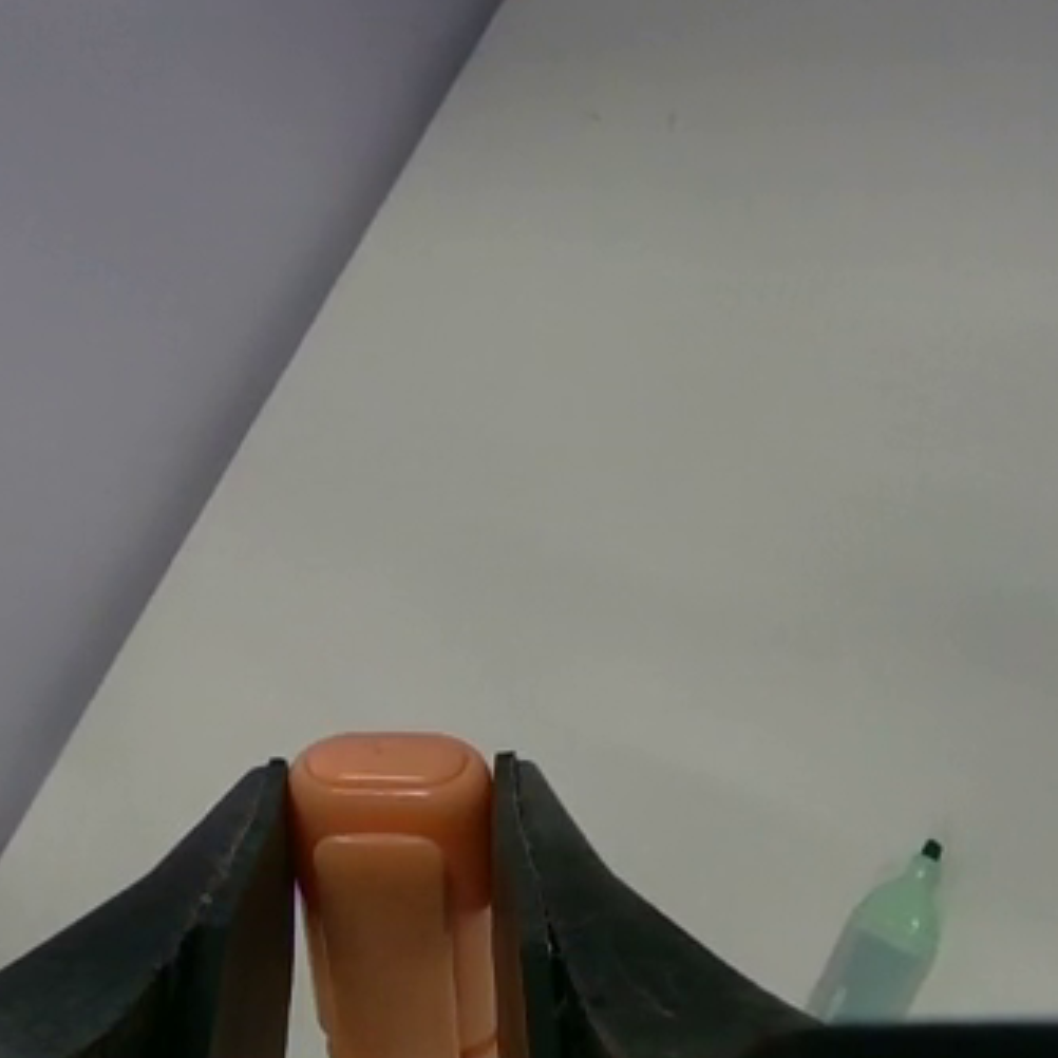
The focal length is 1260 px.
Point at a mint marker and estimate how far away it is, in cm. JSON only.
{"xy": [882, 958], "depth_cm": 33.2}
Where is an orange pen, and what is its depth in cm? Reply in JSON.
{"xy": [388, 806], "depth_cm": 13.6}
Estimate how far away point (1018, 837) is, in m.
0.329
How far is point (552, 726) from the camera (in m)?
0.448
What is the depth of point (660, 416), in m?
0.479
